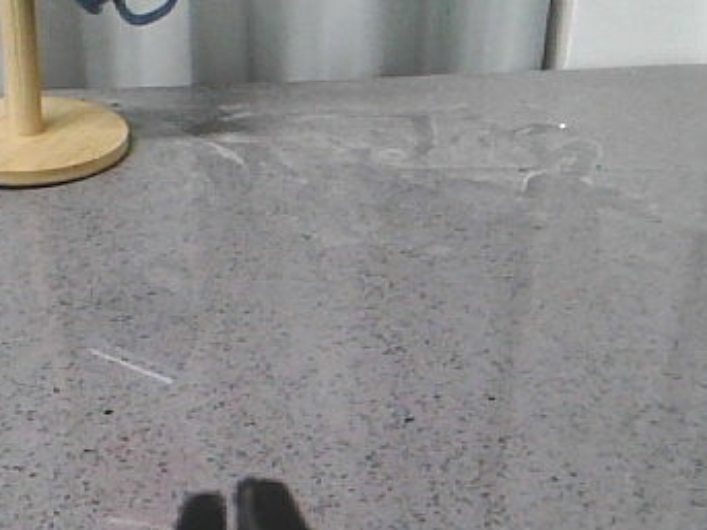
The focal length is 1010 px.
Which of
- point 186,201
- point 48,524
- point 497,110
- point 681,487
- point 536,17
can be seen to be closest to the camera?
point 48,524

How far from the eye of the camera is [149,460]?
34.4 cm

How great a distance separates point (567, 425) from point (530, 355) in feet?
0.162

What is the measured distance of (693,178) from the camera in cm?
60.0

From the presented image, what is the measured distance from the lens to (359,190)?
572 mm

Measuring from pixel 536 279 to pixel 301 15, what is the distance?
0.370m

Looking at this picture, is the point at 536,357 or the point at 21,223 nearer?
the point at 536,357

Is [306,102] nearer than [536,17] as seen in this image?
Yes

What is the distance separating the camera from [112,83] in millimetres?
759

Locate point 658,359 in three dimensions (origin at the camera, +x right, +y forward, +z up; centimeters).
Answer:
(12.1, 42.0, -3.8)

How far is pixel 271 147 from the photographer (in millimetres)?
634

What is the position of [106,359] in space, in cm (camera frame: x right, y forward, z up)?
(-10.1, 40.2, -3.9)

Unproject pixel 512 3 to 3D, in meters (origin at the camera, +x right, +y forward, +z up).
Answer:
(0.118, 0.792, 0.198)

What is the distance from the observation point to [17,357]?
40.1 cm

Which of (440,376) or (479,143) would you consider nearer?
(440,376)

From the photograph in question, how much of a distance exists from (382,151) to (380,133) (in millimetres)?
35

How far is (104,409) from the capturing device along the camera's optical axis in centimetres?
37.1

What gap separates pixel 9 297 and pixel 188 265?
0.283ft

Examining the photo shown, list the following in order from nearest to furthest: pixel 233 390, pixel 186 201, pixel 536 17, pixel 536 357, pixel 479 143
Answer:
1. pixel 233 390
2. pixel 536 357
3. pixel 186 201
4. pixel 479 143
5. pixel 536 17

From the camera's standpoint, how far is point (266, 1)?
29.96 inches

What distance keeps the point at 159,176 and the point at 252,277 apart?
0.143 metres

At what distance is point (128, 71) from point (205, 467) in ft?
1.590

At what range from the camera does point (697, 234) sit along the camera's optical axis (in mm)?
532
